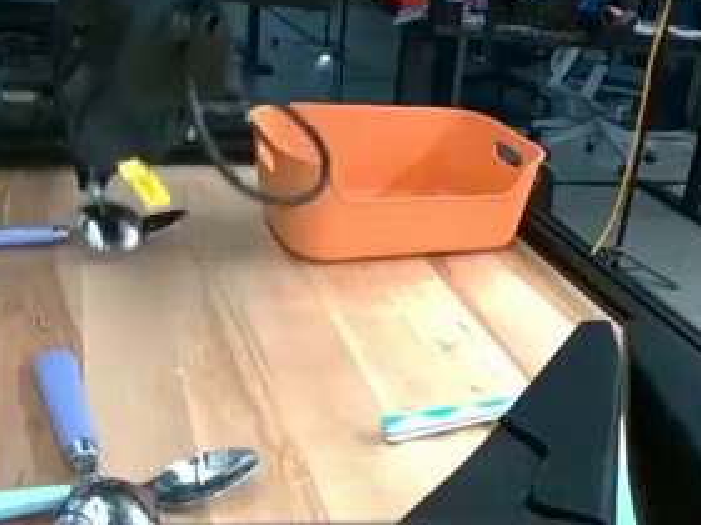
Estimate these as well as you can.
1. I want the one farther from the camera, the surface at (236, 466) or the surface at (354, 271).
Looks like the surface at (354, 271).
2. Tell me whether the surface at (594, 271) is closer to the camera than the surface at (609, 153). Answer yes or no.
Yes
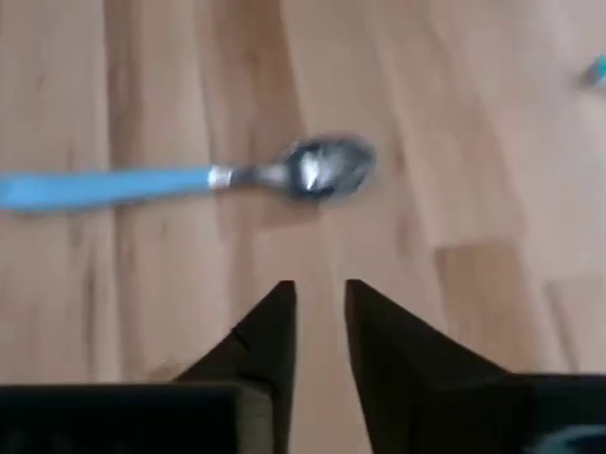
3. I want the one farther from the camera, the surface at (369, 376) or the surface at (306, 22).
Looks like the surface at (306, 22).
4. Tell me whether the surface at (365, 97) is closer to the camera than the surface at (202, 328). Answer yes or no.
No
